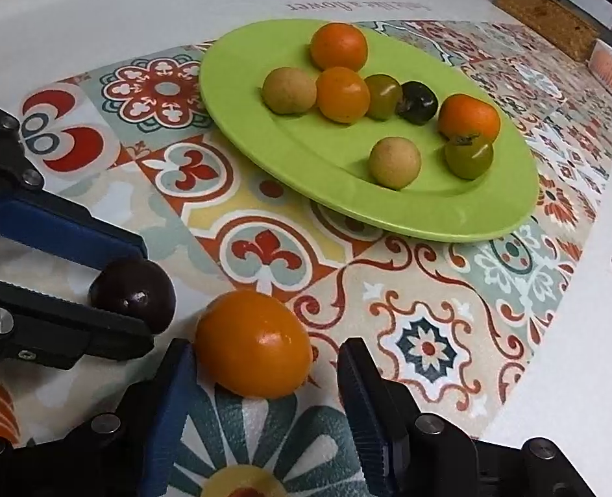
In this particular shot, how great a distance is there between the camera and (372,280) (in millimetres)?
166

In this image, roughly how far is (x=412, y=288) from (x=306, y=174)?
6.7 cm

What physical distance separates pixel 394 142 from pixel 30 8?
359 millimetres

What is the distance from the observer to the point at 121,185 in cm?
16.3

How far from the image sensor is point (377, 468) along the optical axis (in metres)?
0.074

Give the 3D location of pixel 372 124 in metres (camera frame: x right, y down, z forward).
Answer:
(0.041, -0.074, 0.229)

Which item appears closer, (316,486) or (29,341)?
(29,341)

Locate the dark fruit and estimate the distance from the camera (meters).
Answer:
(133, 293), 0.112 meters

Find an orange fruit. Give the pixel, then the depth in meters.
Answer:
(255, 345), 0.110 meters

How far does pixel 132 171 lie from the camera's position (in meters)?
0.170

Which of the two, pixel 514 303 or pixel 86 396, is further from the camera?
pixel 514 303

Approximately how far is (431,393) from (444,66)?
255 millimetres

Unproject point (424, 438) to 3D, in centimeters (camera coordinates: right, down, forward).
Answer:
(2.5, 3.9, 7.4)

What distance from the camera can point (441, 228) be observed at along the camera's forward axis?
165 mm

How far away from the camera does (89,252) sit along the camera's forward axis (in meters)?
0.119

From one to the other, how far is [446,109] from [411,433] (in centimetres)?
20.7

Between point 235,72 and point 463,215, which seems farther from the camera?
point 235,72

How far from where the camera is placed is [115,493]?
0.192 feet

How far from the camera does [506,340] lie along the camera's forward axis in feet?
0.541
